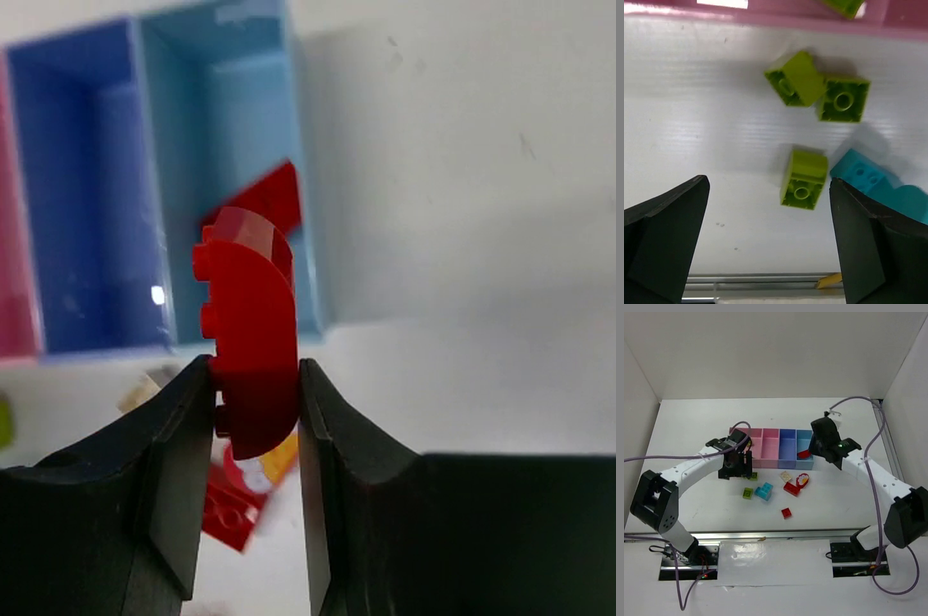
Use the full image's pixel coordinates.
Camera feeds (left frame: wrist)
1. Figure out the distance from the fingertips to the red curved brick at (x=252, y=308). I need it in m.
0.032 meters.
